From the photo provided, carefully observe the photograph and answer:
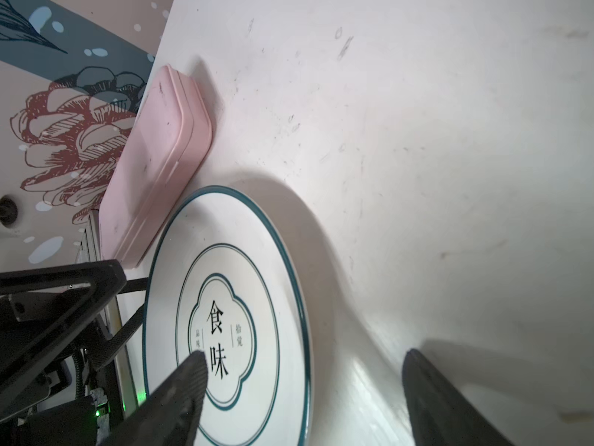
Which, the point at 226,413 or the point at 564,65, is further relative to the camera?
the point at 226,413

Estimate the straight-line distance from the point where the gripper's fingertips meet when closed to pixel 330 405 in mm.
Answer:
41

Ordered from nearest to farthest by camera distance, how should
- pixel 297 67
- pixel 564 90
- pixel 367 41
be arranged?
pixel 564 90 → pixel 367 41 → pixel 297 67

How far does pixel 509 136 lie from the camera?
81mm

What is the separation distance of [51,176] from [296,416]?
1.624ft

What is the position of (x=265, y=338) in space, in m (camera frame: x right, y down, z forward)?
(-0.017, 0.060, 0.140)

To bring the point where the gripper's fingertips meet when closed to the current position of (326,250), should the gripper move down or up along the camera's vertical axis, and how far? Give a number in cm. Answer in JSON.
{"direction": "up", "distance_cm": 3.6}

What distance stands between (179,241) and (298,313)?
12.5 centimetres

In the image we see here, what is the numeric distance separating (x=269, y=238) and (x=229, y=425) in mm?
110

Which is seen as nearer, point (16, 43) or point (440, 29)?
point (440, 29)

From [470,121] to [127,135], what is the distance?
1.587 ft

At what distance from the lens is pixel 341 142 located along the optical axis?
0.12 m

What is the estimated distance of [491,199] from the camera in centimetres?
8.3

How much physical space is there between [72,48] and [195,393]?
43.9cm

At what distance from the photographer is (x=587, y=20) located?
0.233ft

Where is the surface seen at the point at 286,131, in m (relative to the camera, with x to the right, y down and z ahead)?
(-0.006, -0.052, 0.150)

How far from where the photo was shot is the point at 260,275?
0.468 ft

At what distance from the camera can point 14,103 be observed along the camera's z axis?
33.0cm

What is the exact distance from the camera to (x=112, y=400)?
28.4 cm

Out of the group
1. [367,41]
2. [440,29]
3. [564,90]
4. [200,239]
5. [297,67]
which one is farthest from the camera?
[200,239]

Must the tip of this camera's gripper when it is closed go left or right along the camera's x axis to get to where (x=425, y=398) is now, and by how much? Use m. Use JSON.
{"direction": "right", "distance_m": 0.038}

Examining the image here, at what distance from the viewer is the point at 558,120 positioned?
0.241 feet

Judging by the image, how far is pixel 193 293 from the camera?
0.635 feet

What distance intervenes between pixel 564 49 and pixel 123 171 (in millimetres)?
314

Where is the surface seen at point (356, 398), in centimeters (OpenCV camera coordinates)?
(2.7, 7.2, 11.0)

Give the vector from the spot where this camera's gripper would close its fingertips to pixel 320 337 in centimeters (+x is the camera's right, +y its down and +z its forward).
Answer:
(0.9, 0.4, 3.0)

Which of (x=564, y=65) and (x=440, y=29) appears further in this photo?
(x=440, y=29)
